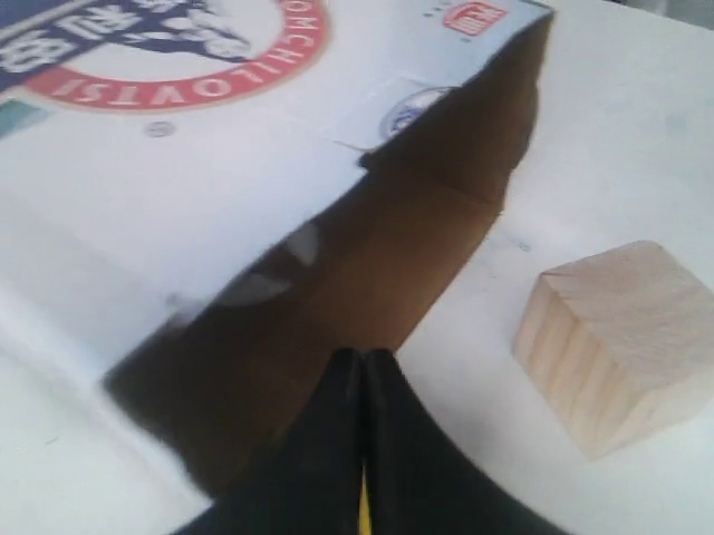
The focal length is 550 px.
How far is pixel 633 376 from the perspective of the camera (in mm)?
197

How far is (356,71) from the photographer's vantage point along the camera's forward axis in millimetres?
192

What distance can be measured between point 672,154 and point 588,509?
0.898ft

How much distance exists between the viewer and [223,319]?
0.279m

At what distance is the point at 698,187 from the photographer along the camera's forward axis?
0.368 meters

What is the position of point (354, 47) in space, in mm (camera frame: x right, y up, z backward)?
(0, 73, -205)

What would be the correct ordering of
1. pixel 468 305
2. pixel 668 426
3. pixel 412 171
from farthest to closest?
pixel 412 171 > pixel 468 305 > pixel 668 426

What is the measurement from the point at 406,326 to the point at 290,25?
0.496 ft

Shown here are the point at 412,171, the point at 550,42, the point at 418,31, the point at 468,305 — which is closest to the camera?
the point at 418,31

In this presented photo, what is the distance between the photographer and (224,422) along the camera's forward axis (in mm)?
241

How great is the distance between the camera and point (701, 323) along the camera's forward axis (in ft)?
0.700

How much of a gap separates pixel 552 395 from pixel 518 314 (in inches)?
2.04

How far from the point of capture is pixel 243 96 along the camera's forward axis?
180mm

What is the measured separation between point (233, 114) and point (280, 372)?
0.133m

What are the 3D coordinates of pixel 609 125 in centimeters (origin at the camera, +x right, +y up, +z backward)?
(19.2, 8.9, -41.8)

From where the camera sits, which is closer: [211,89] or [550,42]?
[211,89]

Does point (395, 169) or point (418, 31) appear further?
point (395, 169)

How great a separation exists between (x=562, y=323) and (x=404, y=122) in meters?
0.112

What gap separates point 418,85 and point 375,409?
0.414 feet

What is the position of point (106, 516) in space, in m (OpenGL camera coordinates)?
(-0.098, -0.108, -0.220)

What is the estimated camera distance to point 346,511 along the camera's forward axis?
64 millimetres

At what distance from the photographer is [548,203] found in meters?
0.353

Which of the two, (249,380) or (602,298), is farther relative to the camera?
(249,380)
